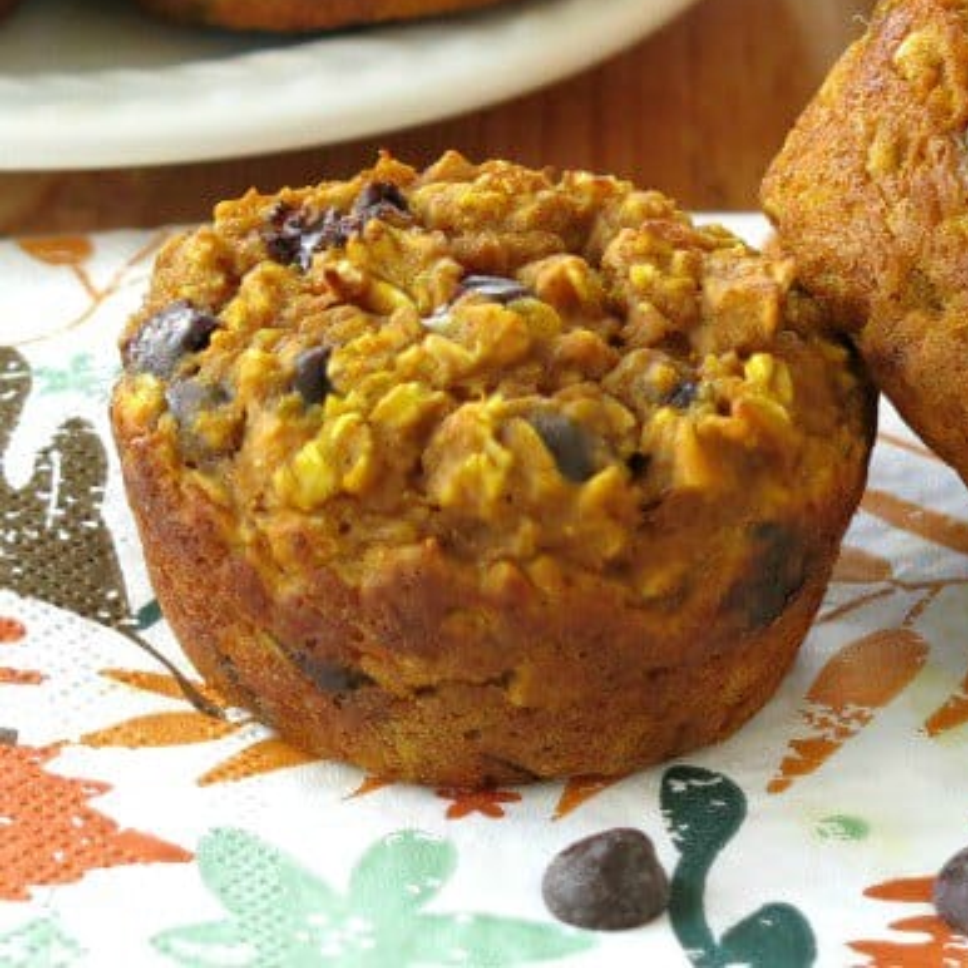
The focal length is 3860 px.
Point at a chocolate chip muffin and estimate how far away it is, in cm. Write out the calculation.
Pixel: (490, 470)
Endpoints: (114, 417), (843, 515)
Size in the image = √((843 - 114)² + (515 - 417)²) = 736 px
Actual size ≈ 7.0 cm
Distance = focal length × actual size / size in the image = 3860 × 7.0 / 736 = 36.7 cm
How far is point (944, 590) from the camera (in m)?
0.40
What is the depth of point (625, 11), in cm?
51.5
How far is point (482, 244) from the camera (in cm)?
38.2
